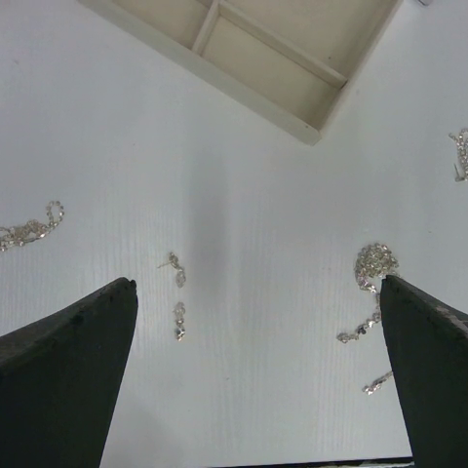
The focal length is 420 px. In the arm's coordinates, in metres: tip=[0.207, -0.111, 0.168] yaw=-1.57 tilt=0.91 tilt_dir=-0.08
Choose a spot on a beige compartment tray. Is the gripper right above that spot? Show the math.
Beige compartment tray: pixel (271, 49)
Spot straight below the gripper: (234, 266)
Offset right in the image ~ 0.027 m
Offset up in the image ~ 0.157 m
Image right, in the arm's axes = (cos(yaw), sin(yaw)) = (cos(-1.57), sin(-1.57)) = (0.001, -1.000)
Image up, in the arm's axes = (-sin(yaw), cos(yaw)) = (1.000, 0.001)
Move = offset right * image right + offset up * image up = 0.027 * (0.001, -1.000) + 0.157 * (1.000, 0.001) = (0.157, -0.027) m
New position = tip + move = (0.207, -0.111) + (0.157, -0.027) = (0.364, -0.138) m
Length of the move = sqrt(0.157**2 + (-0.027)**2) = 0.159 m
Lined up (within 0.02 m)? 0.159 >= 0.02, so no
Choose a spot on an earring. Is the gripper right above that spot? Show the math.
Earring: pixel (460, 154)
Spot straight below the gripper: (234, 266)
Offset right in the image ~ 0.175 m
Offset up in the image ~ 0.085 m
Image right, in the arm's axes = (cos(yaw), sin(yaw)) = (cos(-1.57), sin(-1.57)) = (0.001, -1.000)
Image up, in the arm's axes = (-sin(yaw), cos(yaw)) = (1.000, 0.001)
Move = offset right * image right + offset up * image up = 0.175 * (0.001, -1.000) + 0.085 * (1.000, 0.001) = (0.085, -0.175) m
New position = tip + move = (0.207, -0.111) + (0.085, -0.175) = (0.292, -0.286) m
Length of the move = sqrt(0.085**2 + (-0.175)**2) = 0.195 m
Lined up (within 0.02 m)? 0.195 >= 0.02, so no
